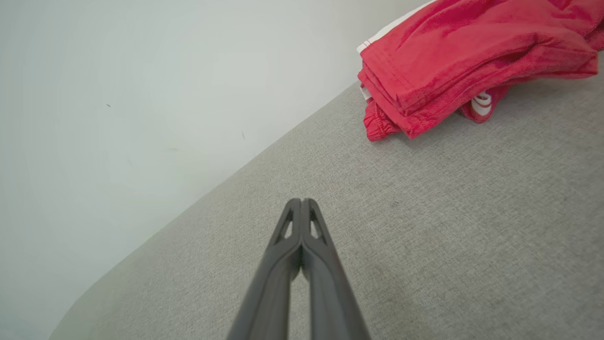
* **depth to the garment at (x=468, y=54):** 7 in.
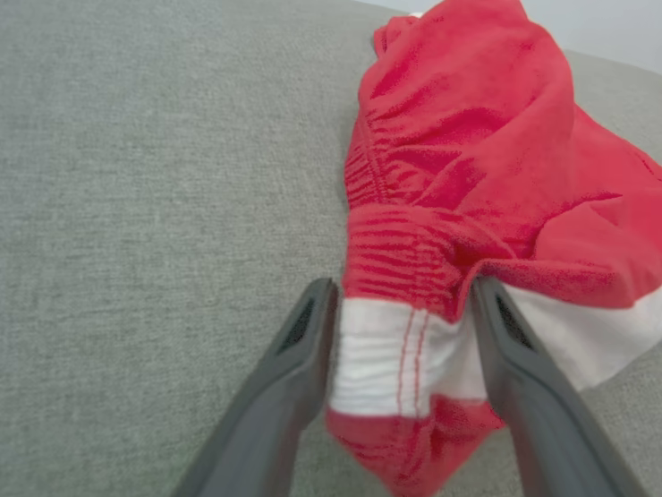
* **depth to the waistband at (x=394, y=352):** 4 in.
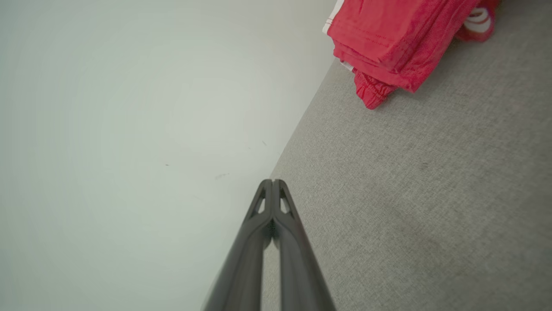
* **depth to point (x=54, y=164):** 18 in.
